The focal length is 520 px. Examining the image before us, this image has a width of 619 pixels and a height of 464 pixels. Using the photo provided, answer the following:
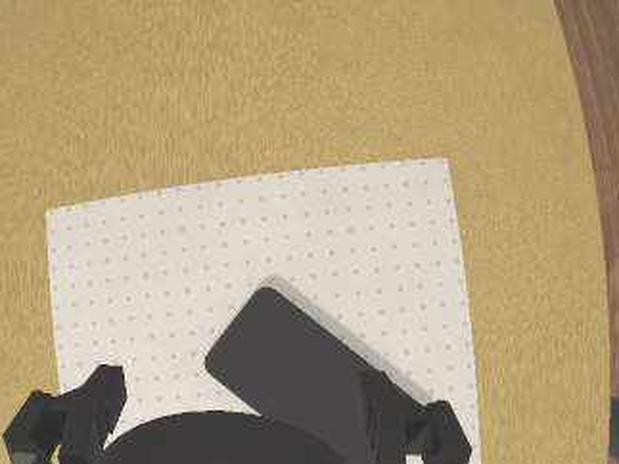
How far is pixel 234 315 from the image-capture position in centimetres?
35.9

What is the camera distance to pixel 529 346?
357 mm

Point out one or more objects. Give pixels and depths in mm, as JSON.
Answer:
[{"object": "phone", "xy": [294, 372], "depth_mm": 343}]

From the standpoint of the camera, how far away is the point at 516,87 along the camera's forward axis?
0.395 m

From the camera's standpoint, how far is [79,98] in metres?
0.392

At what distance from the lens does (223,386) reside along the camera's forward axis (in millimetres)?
349

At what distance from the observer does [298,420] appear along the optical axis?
0.337 m
